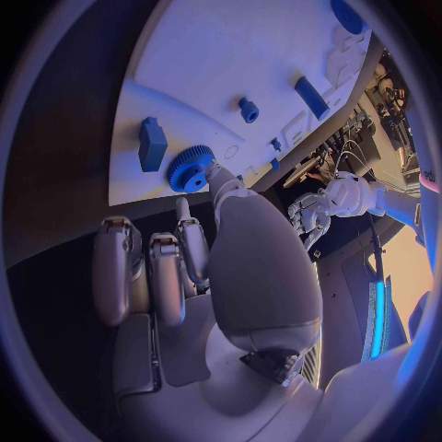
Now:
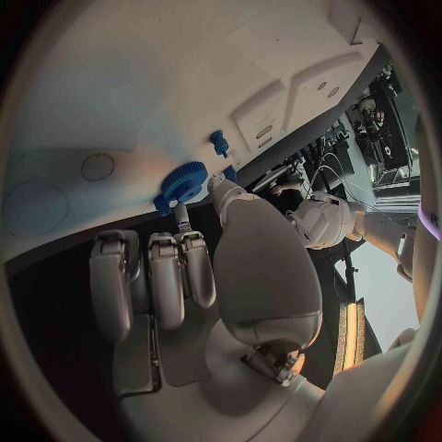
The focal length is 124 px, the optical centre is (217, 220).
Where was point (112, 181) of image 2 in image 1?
[228, 161]
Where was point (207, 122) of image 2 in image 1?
[272, 135]
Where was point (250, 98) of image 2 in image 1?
[290, 121]
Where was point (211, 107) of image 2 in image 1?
[275, 128]
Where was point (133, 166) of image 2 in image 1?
[239, 154]
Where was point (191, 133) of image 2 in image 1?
[265, 140]
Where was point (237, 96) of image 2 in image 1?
[285, 122]
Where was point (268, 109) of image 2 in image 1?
[299, 124]
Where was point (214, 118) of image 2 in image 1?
[275, 132]
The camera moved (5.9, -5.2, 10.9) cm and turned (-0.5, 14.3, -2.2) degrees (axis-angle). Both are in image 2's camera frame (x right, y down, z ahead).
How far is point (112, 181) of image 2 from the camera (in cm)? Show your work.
Match in image 1: (228, 161)
Lens distortion: too large to triangulate
Depth by eye ≈ 7.9 cm
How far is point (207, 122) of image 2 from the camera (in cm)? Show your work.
Match in image 1: (272, 135)
Lens distortion: too large to triangulate
Depth by eye ≈ 9.1 cm
